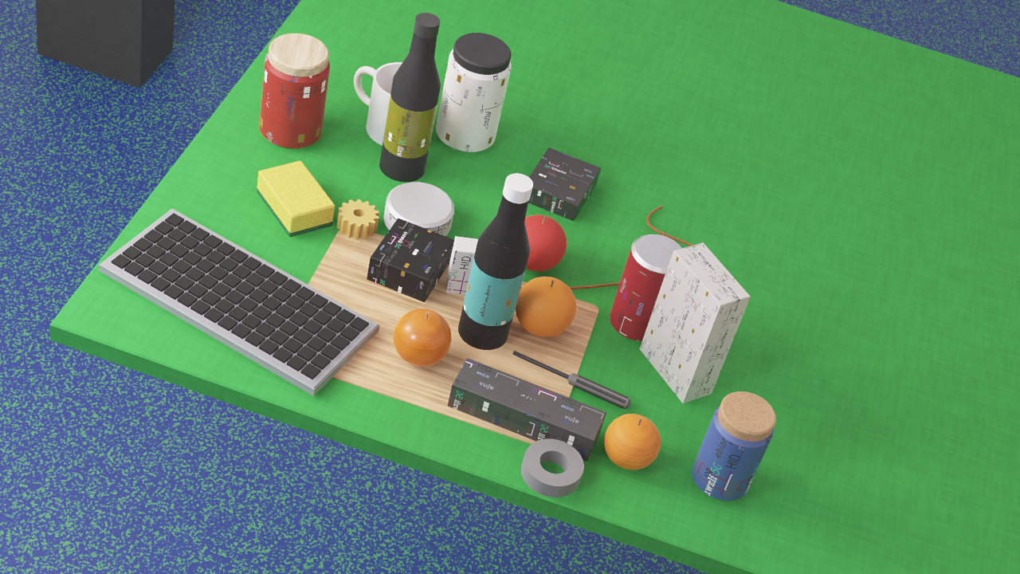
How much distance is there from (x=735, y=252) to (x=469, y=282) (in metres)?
0.426

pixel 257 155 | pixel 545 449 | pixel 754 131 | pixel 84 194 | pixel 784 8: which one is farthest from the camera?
pixel 84 194

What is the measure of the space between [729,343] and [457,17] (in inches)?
30.46

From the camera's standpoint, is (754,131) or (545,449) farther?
(754,131)

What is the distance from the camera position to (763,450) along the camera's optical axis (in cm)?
166.0

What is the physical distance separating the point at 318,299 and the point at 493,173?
1.187 feet

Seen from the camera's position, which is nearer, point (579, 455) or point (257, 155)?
point (579, 455)

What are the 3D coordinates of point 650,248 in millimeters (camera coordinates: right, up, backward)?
(163, 45, -1808)

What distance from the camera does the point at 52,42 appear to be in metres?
3.293

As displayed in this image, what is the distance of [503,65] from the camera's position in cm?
198.6

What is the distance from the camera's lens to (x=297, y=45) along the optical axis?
6.408ft

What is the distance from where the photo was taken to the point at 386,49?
2.205 meters

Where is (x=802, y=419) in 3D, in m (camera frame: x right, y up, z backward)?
(0.343, -0.156, -1.825)

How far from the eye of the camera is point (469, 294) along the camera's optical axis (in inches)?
69.78

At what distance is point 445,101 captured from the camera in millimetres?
2033

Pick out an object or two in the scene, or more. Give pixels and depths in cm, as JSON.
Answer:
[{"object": "sponge", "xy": [295, 198], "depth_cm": 189.0}, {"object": "bottle", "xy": [498, 270], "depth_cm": 172.4}]

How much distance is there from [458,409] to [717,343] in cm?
30.1

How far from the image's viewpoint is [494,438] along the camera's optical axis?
5.635 ft
